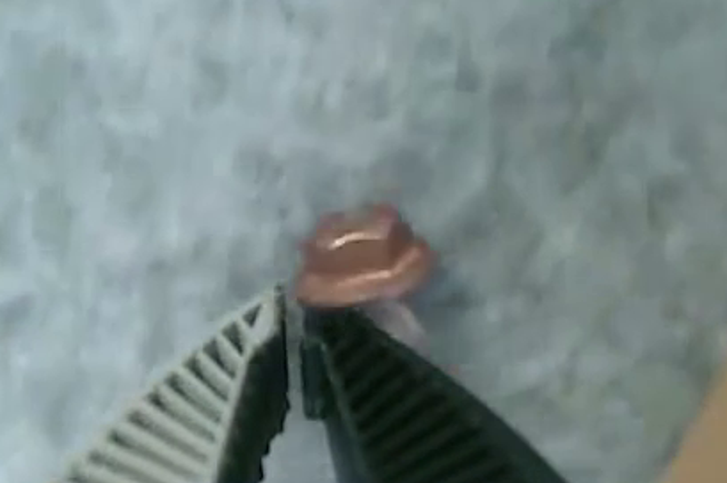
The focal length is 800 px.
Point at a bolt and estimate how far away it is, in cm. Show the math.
Pixel: (359, 261)
Edge pixels: (299, 268), (426, 242)
Apparent span = sqrt((426 - 299)**2 + (268 - 242)**2) = 130 px
Physical span ~ 1.8 cm
Distance from the camera = focal length * physical span / apparent span = 800 * 1.8 / 130 = 11.1 cm
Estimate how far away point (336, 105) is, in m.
0.111
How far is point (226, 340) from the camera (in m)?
0.108
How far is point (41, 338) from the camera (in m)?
0.112
